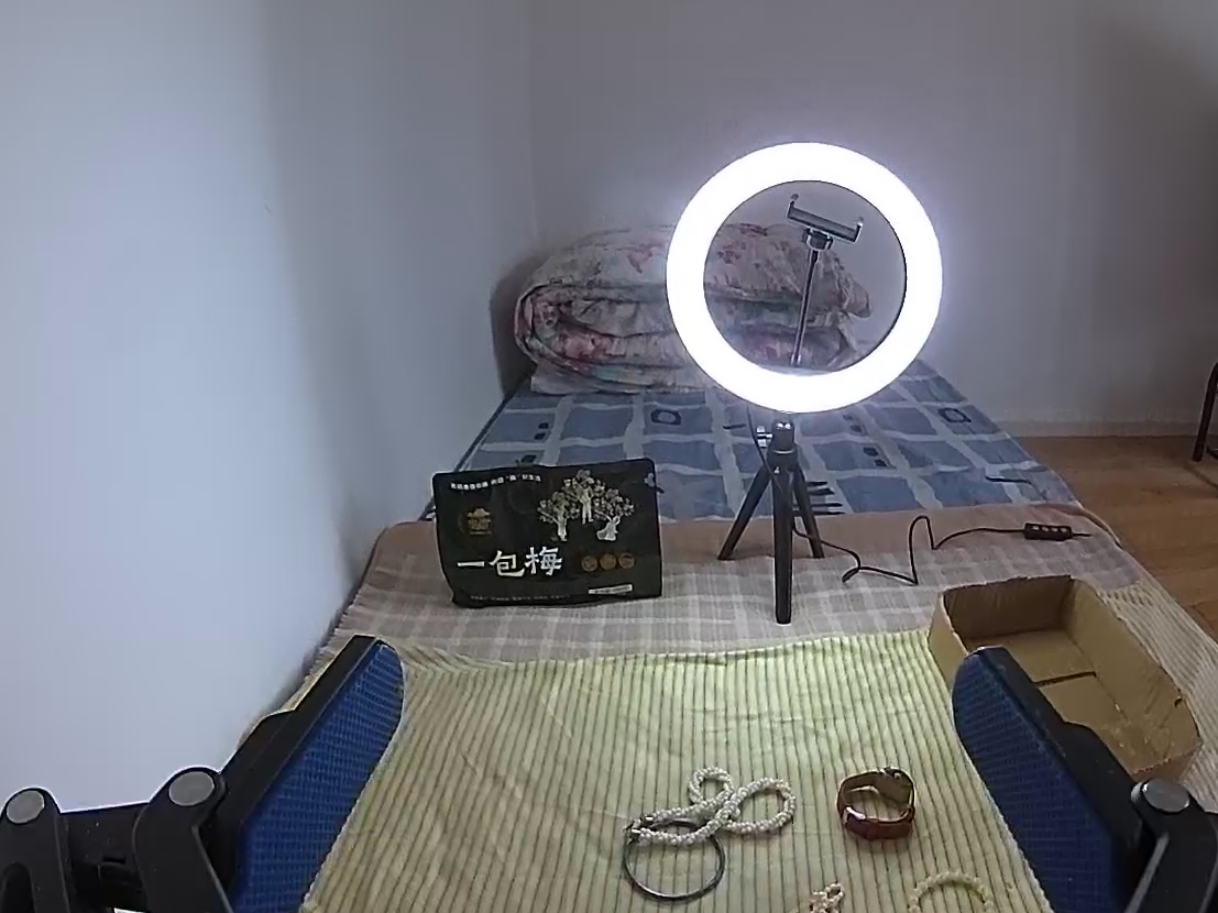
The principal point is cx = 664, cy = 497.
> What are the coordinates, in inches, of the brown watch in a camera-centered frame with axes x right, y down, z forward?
6.1, 10.4, 17.7
